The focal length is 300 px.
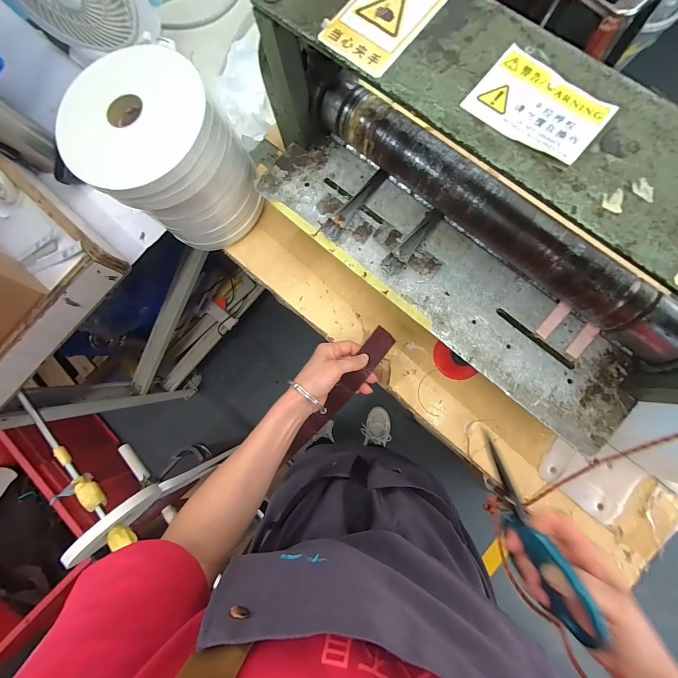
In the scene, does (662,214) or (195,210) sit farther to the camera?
(195,210)

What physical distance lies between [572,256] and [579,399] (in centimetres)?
15.7

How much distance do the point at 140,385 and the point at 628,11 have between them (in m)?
1.686

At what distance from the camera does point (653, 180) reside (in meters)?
0.207

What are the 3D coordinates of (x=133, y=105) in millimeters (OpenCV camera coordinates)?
(-227, -258, 332)

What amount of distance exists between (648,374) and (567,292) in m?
0.117

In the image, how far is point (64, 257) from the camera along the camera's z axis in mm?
466

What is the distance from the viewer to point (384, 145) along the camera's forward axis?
339mm

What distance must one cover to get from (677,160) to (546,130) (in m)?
0.088

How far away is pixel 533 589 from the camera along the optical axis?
0.278m

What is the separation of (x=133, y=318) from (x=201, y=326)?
0.763 ft

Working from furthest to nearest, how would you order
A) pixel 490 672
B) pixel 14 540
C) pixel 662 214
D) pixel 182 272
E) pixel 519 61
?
1. pixel 14 540
2. pixel 182 272
3. pixel 519 61
4. pixel 662 214
5. pixel 490 672

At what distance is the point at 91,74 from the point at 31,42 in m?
0.537

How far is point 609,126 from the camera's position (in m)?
0.212

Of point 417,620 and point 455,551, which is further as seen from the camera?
point 455,551

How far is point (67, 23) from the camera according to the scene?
533 mm

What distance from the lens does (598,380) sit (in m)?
0.335

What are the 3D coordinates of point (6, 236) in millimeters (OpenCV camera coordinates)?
(-565, -175, 513)

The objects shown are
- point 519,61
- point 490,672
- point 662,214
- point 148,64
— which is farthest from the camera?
point 148,64

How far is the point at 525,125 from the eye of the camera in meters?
0.218

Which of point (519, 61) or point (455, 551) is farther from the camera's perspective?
point (455, 551)

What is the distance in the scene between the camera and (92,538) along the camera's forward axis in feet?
1.414

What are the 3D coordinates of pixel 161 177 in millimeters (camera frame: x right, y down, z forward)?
(-186, -169, 316)
